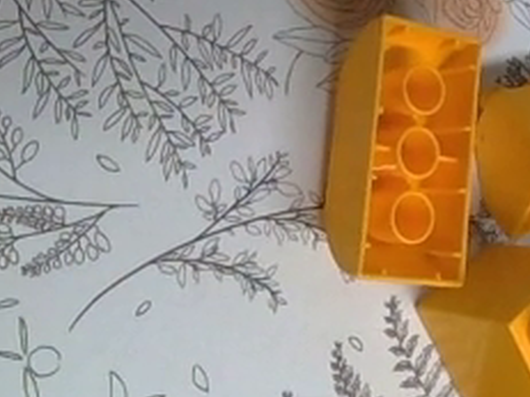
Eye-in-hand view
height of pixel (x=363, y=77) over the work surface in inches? 0.6
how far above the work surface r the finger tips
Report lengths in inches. 4.8
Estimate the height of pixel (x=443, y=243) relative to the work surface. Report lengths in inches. 0.8
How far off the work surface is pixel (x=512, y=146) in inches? 0.6
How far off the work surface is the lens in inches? 8.0
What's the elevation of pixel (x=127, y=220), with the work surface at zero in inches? 0.0
